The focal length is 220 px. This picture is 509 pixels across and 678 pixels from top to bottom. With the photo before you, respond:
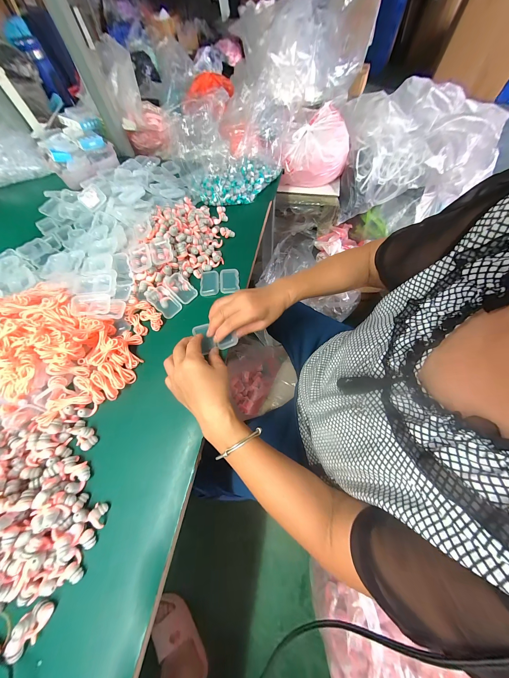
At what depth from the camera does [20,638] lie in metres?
0.215

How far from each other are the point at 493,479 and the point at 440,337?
0.349ft

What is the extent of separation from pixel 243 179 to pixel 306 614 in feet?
4.383

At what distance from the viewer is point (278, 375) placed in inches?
23.00

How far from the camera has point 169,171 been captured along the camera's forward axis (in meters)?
0.591

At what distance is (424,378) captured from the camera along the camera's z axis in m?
0.194

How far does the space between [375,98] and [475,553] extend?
1.027m

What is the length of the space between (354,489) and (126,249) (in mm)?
534

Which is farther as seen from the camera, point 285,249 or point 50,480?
point 285,249

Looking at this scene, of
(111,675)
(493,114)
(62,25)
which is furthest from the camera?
(493,114)

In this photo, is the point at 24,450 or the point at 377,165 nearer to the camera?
the point at 24,450

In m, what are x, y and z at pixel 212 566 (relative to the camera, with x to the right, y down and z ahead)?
(-0.142, 0.775, 0.739)

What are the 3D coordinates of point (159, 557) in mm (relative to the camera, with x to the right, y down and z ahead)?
(-108, 250, 248)

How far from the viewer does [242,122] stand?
1.988 ft

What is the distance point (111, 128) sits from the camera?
62.5cm

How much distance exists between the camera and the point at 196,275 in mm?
426

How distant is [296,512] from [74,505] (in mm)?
266

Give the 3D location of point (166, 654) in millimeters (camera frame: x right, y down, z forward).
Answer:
(-245, 884, 607)

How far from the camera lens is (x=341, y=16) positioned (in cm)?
61.6

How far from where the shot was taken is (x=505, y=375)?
0.144 metres

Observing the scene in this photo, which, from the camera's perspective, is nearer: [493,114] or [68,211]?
[68,211]

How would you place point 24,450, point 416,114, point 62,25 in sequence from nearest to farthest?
point 24,450, point 62,25, point 416,114

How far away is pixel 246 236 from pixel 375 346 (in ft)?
1.568
